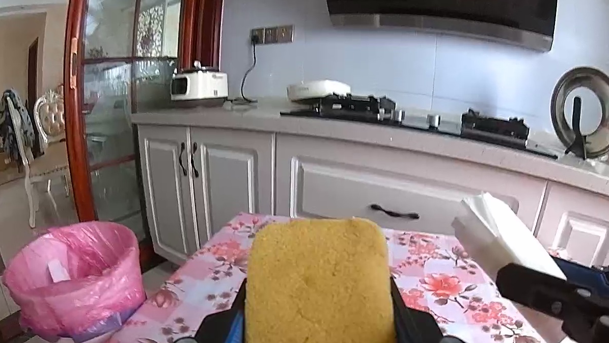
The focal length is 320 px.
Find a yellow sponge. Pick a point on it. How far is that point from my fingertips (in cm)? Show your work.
Where the fingertips would meet: pixel (319, 290), depth ≈ 13.1 cm
Yellow sponge: pixel (319, 311), depth ≈ 8.5 cm
Forward = object depth - fingertip depth = 8.5 - 13.1 = -4.6 cm
Right of the fingertips ≈ 0.0 cm
Down from the fingertips ≈ -0.6 cm
Total distance = sqrt(forward^2 + right^2 + down^2) = sqrt((-4.6)^2 + 0.0^2 + (-0.6)^2) = 4.6 cm
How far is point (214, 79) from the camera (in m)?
1.270
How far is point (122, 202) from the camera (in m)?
1.365
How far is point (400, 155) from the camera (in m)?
0.723
